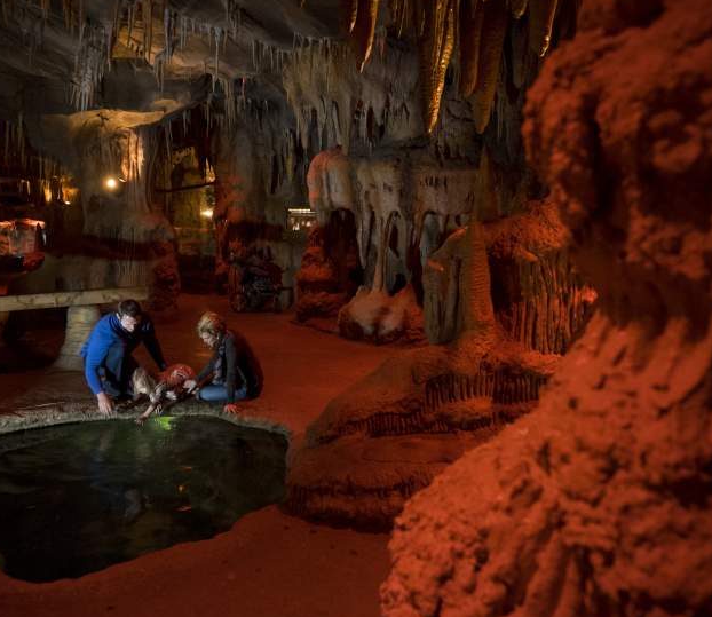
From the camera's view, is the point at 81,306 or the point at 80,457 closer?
the point at 80,457

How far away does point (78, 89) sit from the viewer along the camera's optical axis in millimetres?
11820

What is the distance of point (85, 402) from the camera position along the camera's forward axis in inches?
249

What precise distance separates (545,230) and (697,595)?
11.2 feet

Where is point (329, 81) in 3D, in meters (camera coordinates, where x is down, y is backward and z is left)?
(-3.91, -10.20, 0.46)

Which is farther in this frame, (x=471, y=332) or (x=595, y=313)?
(x=471, y=332)

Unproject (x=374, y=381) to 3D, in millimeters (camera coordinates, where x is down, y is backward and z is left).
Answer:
(592, -4773, -152)

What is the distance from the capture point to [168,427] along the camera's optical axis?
5.87 m

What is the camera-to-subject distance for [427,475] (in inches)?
159

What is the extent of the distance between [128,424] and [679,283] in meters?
5.71

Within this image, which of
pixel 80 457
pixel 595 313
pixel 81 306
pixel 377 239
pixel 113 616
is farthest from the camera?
pixel 377 239

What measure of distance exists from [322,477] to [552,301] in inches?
82.6

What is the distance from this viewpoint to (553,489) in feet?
4.85

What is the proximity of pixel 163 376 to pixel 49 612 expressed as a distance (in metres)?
3.51

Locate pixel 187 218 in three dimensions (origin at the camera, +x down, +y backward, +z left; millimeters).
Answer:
(-3465, -22640, 6472)

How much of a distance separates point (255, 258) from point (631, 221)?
1397 centimetres

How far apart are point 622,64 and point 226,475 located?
4.37 metres

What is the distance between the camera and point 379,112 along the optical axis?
10258mm

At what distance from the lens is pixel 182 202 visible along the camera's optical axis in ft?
74.3

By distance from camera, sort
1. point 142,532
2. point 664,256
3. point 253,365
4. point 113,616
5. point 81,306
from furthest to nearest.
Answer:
point 81,306
point 253,365
point 142,532
point 113,616
point 664,256

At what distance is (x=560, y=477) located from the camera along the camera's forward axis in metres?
1.45

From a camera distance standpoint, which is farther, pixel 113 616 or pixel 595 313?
pixel 113 616

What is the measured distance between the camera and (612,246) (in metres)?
1.41
